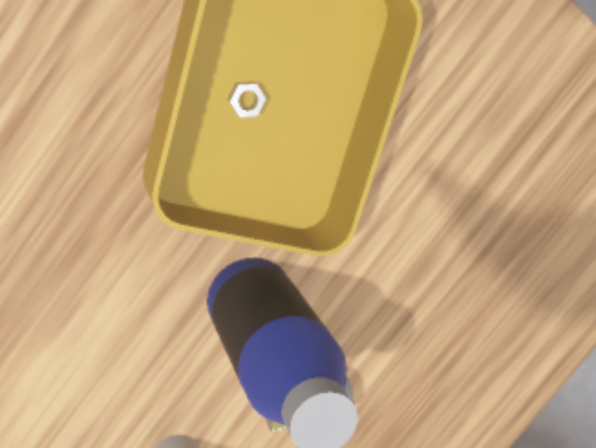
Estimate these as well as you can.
Is the tray at pixel column 308, row 85 in front of the bottle at pixel column 282, row 353, as seen from the camera? True or false? False.
Is the surface at column 487, row 262 in front of the nut at pixel column 253, row 106, as seen from the camera? True or false? False.
How far is the surface at column 287, row 236 from me, looking through this camera? Reply in plain English. It's roughly 441 mm from the lens.
Tell me how far into the scene the surface at column 212, row 247 sits, measured from the camera. Reply in plain English. I'd say 457 mm.
Estimate the camera's range to the surface at column 333, row 35. Reply in plain English. Depth: 436 mm.
Where along the depth axis is the surface at column 103, row 165, counting from the camera? Reply in plain English. I'd say 425 mm.
How far back from the lens is the surface at column 31, row 249? Reply in plain English. 428 mm or so.
